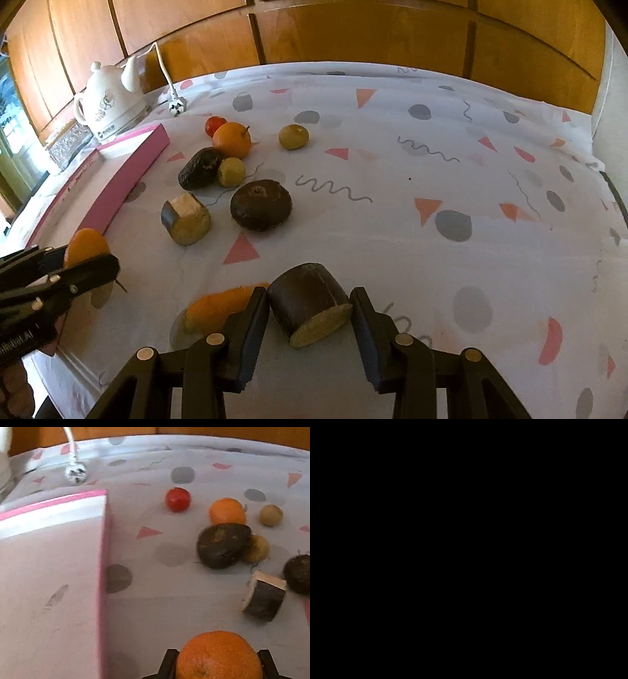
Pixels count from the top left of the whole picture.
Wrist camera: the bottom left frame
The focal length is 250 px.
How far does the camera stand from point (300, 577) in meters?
0.17

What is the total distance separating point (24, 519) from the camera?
256 millimetres

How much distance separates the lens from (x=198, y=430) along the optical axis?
1.406 ft

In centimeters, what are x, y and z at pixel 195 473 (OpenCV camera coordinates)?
(4.9, -10.7, 31.5)

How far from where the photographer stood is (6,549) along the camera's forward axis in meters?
0.24

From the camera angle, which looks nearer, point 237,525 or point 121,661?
point 121,661

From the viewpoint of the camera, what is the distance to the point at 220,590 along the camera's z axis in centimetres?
18.6

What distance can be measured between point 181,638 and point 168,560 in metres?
0.08

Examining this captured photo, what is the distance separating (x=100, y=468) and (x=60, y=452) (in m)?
0.10

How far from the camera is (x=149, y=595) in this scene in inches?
7.26

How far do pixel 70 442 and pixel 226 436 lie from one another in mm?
286

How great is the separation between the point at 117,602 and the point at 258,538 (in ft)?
0.42

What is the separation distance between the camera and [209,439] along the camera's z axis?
1.371 feet

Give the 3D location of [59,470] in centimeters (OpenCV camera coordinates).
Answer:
(-17.5, -14.8, 39.8)

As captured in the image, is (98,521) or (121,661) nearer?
(121,661)

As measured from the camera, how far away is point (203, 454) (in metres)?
0.40

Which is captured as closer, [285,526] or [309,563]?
[309,563]
